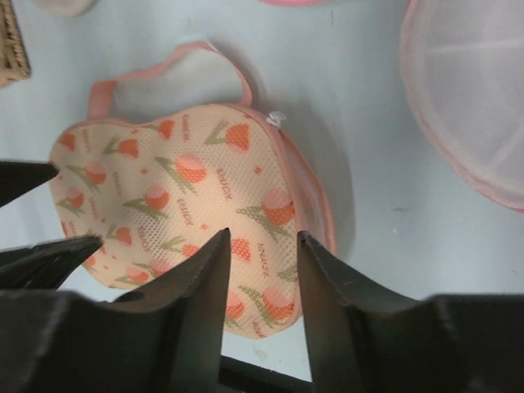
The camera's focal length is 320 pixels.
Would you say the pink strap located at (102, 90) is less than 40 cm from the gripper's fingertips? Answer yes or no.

Yes.

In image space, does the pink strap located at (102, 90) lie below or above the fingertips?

Above.

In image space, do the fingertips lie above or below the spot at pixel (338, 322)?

Above.

